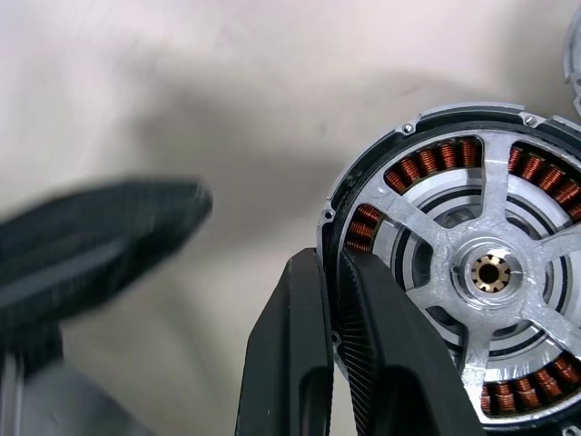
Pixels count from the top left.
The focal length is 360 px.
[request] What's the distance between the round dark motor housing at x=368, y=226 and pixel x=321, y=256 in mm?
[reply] Looks like 15 millimetres.
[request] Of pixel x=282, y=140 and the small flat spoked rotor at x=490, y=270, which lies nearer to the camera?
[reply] the small flat spoked rotor at x=490, y=270
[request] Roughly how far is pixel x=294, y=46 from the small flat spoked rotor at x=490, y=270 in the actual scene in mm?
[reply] roughly 129 millimetres
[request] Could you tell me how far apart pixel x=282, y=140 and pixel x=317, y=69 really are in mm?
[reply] roughly 35 millimetres
